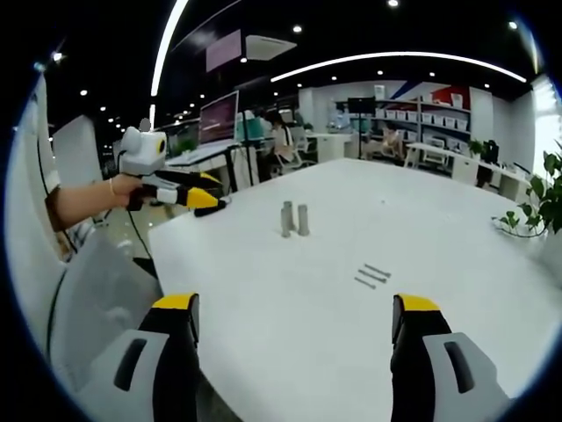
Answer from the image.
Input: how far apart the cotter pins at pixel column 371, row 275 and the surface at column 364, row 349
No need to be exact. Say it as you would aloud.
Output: thirteen centimetres
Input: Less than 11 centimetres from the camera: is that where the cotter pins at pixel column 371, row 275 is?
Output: no
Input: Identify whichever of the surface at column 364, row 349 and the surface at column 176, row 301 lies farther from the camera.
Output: the surface at column 364, row 349
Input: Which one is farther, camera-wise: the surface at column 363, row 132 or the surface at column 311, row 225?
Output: the surface at column 363, row 132
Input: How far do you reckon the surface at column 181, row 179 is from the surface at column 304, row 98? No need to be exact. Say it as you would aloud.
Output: six hundred thirty-eight centimetres
